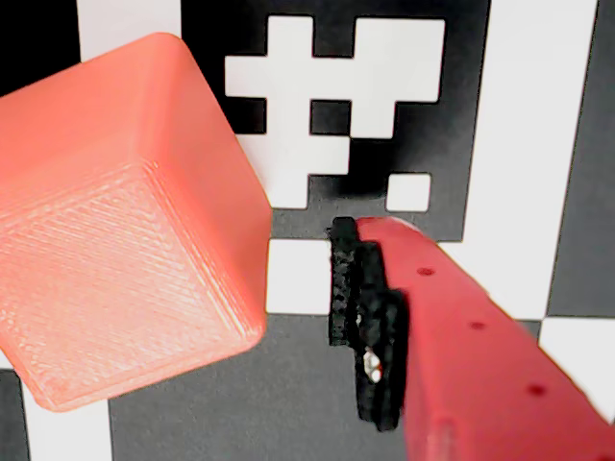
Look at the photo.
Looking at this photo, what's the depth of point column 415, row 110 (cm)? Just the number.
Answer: 8.2
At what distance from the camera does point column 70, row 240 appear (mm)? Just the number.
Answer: 61
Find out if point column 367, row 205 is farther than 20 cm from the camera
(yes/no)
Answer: No.
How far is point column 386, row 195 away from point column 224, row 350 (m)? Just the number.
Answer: 0.033
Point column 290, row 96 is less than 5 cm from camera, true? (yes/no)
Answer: No.
